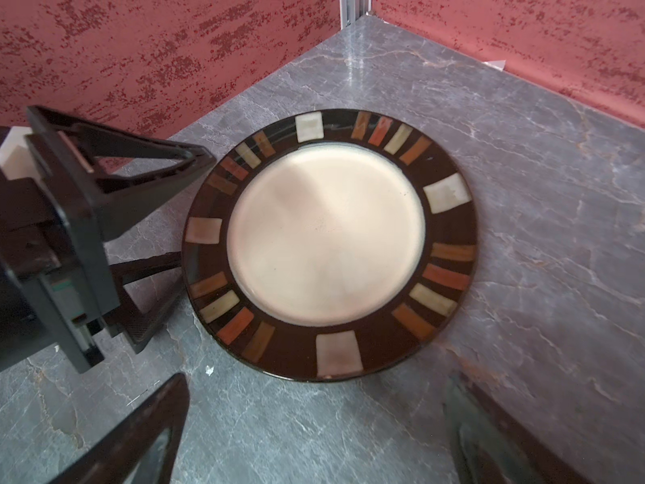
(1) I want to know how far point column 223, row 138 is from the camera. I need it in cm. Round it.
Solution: Around 30 cm.
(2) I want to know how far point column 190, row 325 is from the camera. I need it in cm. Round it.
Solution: Around 21 cm.
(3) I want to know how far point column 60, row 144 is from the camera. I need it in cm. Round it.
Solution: Around 11 cm.
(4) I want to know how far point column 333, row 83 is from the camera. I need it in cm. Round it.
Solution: Around 33 cm.
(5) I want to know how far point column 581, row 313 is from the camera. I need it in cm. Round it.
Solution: Around 18 cm.
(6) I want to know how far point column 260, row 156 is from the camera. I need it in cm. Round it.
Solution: Around 25 cm.
